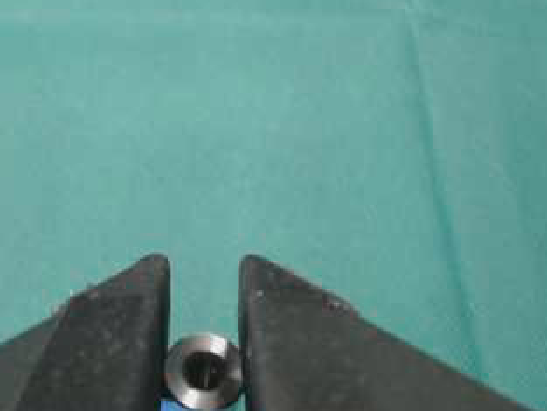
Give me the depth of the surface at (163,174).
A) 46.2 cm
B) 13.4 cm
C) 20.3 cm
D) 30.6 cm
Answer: D)
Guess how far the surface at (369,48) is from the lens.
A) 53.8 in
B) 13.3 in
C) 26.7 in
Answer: B)
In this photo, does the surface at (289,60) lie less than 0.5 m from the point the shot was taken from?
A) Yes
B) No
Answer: A)
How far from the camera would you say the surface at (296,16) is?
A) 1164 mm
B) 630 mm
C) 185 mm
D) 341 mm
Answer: D)
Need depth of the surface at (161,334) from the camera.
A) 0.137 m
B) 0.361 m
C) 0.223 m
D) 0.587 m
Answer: A)
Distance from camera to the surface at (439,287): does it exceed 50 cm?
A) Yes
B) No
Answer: B)
